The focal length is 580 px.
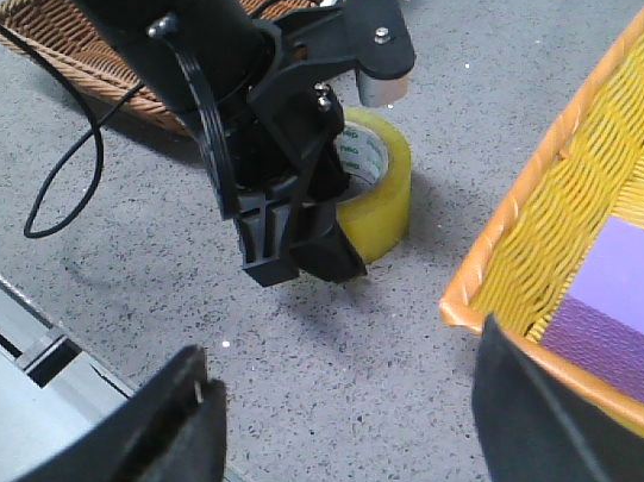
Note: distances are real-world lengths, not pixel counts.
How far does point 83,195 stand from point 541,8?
0.445 meters

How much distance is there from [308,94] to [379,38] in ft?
0.177

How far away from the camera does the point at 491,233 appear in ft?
0.989

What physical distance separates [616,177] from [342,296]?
0.201 metres

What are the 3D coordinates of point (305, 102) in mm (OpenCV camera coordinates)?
(-8, -67, 282)

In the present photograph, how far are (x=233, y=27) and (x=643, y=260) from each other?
217 millimetres

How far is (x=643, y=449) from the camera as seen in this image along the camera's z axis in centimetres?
7.4

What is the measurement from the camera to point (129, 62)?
0.246m

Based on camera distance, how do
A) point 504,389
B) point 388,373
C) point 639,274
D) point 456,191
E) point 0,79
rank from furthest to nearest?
1. point 0,79
2. point 456,191
3. point 388,373
4. point 639,274
5. point 504,389

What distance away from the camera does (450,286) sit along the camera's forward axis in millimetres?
282

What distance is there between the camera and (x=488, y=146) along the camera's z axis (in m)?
0.440

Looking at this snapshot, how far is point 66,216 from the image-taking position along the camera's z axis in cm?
43.1

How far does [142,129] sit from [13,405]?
835mm

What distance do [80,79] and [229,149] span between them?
0.693 ft

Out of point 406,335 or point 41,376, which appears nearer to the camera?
point 406,335

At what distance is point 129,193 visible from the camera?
440 mm

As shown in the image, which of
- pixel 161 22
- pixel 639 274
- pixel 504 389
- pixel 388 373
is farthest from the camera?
pixel 388 373

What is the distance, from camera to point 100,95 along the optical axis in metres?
0.442

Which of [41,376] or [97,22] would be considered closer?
[97,22]

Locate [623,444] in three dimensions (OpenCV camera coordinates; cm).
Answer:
(3.8, 2.6, 7.5)

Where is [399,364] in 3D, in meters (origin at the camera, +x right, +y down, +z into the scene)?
(0.044, 0.070, 0.334)

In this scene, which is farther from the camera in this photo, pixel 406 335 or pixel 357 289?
pixel 357 289

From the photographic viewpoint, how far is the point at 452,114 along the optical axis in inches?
18.41
